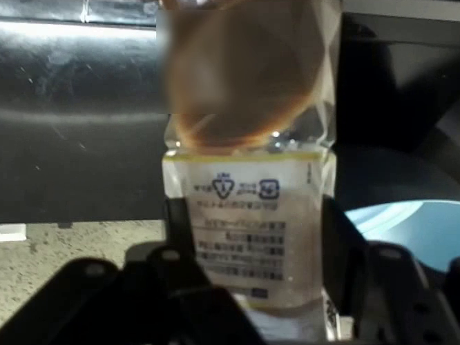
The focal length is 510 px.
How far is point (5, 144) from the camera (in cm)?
48.5
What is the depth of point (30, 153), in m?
0.500
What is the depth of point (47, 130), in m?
0.479
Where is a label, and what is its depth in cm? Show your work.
Location: (255, 193)
Opposite edges: (245, 156), (247, 301)
Size in pixels = sqrt((247 - 245)**2 + (301 - 156)**2) = 145 px
True size ~ 4.6 cm
Depth = focal length * true size / size in pixels = 510 * 4.6 / 145 = 16.2 cm
